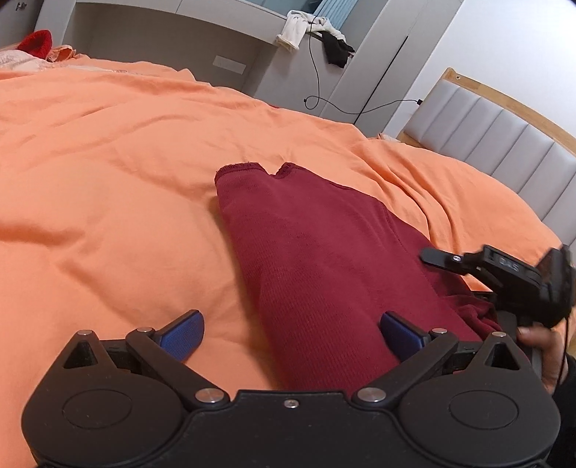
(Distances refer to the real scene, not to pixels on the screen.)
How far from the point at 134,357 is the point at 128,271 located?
0.221ft

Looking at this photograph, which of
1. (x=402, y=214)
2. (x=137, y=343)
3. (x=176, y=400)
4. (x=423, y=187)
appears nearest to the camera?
(x=176, y=400)

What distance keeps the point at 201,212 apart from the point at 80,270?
0.110 m

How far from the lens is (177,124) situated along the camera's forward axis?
29.7 centimetres

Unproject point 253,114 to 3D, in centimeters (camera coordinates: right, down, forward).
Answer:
(-6.6, -22.9, 49.4)

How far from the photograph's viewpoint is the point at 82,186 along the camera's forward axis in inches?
6.16

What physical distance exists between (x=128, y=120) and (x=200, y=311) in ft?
0.812

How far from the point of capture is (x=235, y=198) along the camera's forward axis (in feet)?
0.666

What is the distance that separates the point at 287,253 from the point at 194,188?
0.112 m

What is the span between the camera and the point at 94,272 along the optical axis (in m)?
0.119

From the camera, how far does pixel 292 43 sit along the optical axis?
131.4 centimetres

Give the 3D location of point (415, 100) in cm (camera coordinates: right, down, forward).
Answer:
(93.5, -101.0, 171.8)

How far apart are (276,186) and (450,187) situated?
1.578 feet

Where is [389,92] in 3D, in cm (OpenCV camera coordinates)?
(73.8, -105.7, 174.0)

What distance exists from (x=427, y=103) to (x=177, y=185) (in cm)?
158.5

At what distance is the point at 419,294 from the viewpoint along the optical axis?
17.8 cm

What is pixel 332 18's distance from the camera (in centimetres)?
164.5

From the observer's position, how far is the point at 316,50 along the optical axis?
1.444m

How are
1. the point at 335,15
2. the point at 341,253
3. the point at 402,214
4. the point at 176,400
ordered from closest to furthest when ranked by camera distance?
1. the point at 176,400
2. the point at 341,253
3. the point at 402,214
4. the point at 335,15

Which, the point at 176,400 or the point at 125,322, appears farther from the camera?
the point at 125,322

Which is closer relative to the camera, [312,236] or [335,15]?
[312,236]

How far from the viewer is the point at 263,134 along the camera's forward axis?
1.328 feet
